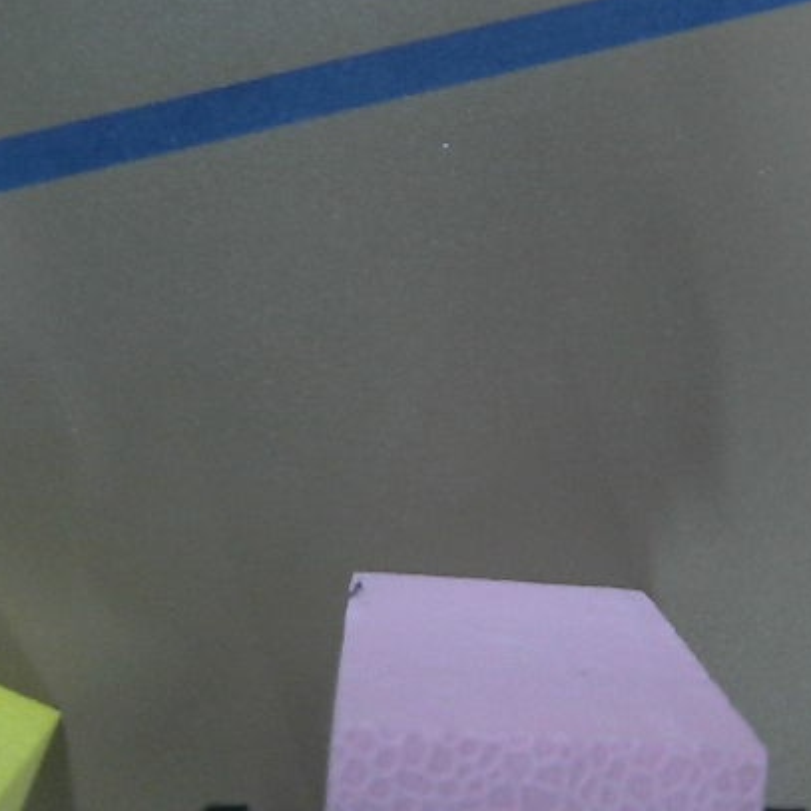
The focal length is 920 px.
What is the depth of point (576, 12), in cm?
18.1
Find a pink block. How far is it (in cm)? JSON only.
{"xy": [491, 696], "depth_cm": 13.4}
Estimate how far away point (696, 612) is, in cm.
19.1
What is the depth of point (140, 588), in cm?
18.7
